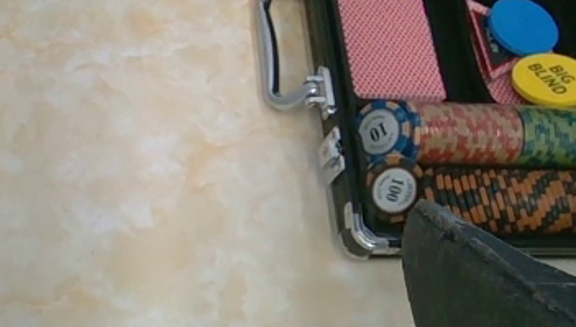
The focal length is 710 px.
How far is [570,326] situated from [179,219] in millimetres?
341

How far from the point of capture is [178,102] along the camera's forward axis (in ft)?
1.478

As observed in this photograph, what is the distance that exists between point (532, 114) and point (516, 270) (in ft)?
1.222

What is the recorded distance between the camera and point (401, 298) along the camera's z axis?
0.433 metres

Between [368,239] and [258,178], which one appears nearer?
[368,239]

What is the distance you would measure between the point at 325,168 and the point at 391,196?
0.042 metres

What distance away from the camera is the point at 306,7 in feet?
1.616

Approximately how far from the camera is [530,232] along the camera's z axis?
0.443m

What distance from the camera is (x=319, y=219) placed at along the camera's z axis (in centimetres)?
44.1

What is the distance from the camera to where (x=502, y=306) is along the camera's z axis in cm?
10.5

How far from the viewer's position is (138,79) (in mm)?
450

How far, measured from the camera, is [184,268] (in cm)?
40.4

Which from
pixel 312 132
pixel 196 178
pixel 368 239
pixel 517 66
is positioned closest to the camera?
pixel 368 239

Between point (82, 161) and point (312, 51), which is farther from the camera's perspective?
point (312, 51)

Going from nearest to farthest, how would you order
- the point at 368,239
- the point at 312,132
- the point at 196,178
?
the point at 368,239
the point at 196,178
the point at 312,132

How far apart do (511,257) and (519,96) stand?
409mm

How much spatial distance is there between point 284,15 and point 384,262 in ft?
0.602

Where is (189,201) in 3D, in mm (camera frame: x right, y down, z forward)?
(-60, 22, 423)

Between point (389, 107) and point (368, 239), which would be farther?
point (389, 107)

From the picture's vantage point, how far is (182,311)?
15.49 inches

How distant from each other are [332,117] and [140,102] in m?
0.121

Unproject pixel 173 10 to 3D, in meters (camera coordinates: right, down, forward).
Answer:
(-0.080, -0.106, 0.482)

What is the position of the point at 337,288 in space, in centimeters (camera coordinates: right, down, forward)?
(2.7, 7.2, 42.5)
